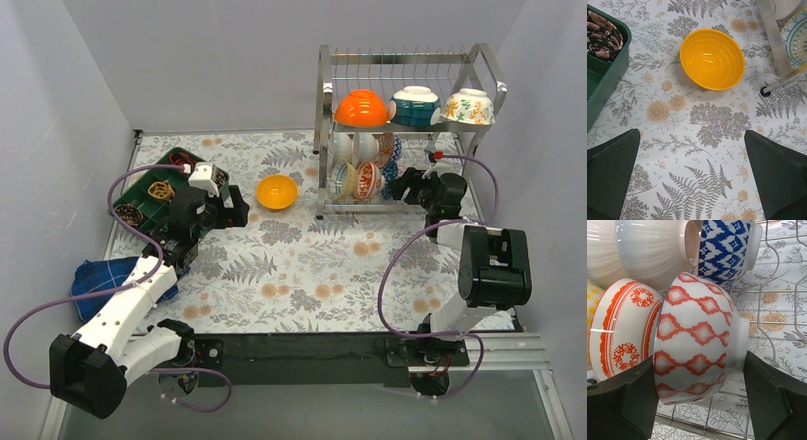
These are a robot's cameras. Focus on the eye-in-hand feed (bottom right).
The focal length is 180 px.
The physical length of the red-diamond patterned bowl at (696, 339) comes to roughly 3.7 inches.
As the crow flies, the blue-patterned bowl at (726, 247) to the red-diamond patterned bowl at (696, 339) is 4.0 inches.
